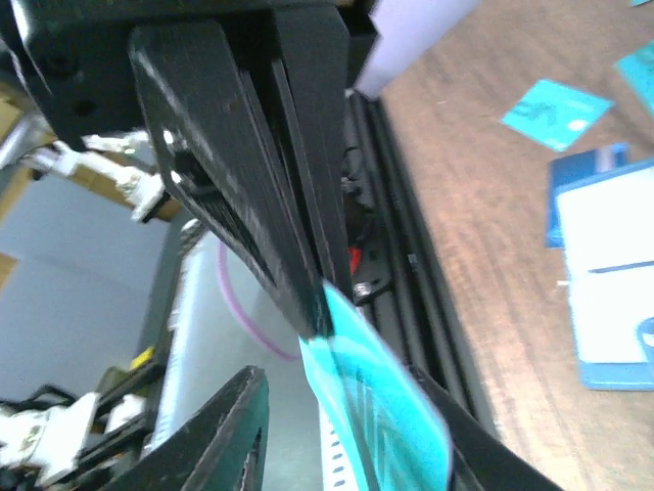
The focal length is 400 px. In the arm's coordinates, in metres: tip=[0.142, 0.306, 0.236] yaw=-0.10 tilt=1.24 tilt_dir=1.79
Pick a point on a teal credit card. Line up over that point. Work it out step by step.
Teal credit card: at (393, 435)
Where the gripper would land: (331, 389)
Gap right in the image ≈ 0.017 m
Gap up in the image ≈ -0.013 m
Image right, in the arm's axes = (cos(yaw), sin(yaw)) = (cos(-0.10), sin(-0.10)) = (0.995, -0.100)
Image up, in the arm's axes = (-sin(yaw), cos(yaw)) = (0.100, 0.995)
Move = gap right × image right + gap up × image up = 0.017 × (0.995, -0.100) + (-0.013) × (0.100, 0.995) = (0.016, -0.015) m
Goal = tip + move = (0.142, 0.306) + (0.016, -0.015) = (0.158, 0.291) m
Distance to move = √(0.016² + (-0.015)²) = 0.022 m
Lined up before the move (within 0.02 m)? 0.022 ≥ 0.02, so no
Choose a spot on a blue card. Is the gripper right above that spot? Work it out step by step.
Blue card: at (555, 113)
Where the gripper would land: (331, 389)
Gap right in the image ≈ 0.073 m
Gap up in the image ≈ 0.289 m
Image right, in the arm's axes = (cos(yaw), sin(yaw)) = (cos(-0.10), sin(-0.10)) = (0.995, -0.100)
Image up, in the arm's axes = (-sin(yaw), cos(yaw)) = (0.100, 0.995)
Move = gap right × image right + gap up × image up = 0.073 × (0.995, -0.100) + 0.289 × (0.100, 0.995) = (0.102, 0.280) m
Goal = tip + move = (0.142, 0.306) + (0.102, 0.280) = (0.244, 0.586) m
Distance to move = √(0.102² + 0.280²) = 0.298 m
Lined up (within 0.02 m)? 0.298 ≥ 0.02, so no
